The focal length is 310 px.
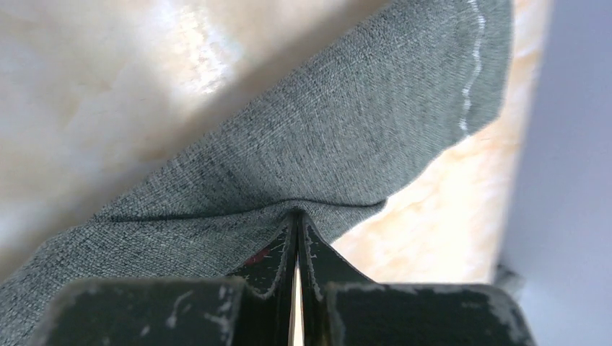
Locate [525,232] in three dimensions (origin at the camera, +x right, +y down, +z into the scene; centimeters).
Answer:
(26.8, 7.0, 37.7)

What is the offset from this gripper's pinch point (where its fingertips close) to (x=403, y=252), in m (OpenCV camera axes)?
(0.079, 0.040, 0.092)

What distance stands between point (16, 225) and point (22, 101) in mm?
43

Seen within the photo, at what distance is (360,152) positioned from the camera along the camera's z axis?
144mm

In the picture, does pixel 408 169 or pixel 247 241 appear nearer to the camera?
pixel 247 241

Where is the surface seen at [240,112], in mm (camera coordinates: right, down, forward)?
(-25, -24, 117)

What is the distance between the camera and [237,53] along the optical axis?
0.389ft

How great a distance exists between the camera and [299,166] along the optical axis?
5.19 inches

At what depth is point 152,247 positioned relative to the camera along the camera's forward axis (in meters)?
0.12

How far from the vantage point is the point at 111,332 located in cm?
3.0

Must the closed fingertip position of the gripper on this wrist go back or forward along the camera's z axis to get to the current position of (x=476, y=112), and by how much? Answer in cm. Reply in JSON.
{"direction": "forward", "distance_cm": 2.9}

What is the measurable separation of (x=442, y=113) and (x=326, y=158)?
72 millimetres

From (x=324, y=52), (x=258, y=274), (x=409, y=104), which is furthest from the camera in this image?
(x=409, y=104)

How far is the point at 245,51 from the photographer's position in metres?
0.12

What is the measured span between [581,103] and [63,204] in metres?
0.36

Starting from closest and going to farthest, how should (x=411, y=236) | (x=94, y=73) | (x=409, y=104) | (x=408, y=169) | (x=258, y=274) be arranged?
(x=258, y=274) < (x=94, y=73) < (x=409, y=104) < (x=408, y=169) < (x=411, y=236)

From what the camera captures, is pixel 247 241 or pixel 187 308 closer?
pixel 187 308

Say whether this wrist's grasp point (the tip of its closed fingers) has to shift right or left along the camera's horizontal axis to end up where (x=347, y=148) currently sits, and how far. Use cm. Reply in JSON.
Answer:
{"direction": "right", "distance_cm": 2.2}

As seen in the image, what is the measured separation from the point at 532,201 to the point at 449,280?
0.457ft

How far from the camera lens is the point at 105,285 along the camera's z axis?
3.3cm

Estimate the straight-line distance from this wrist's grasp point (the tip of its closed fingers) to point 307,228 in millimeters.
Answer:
31

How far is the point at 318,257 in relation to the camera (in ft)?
0.29

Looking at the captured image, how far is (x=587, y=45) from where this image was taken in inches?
9.04

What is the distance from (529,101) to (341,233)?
7.84 inches

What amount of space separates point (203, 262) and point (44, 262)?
5.2cm

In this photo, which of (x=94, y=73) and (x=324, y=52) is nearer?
(x=94, y=73)

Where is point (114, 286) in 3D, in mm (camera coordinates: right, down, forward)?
(-20, 12, 33)
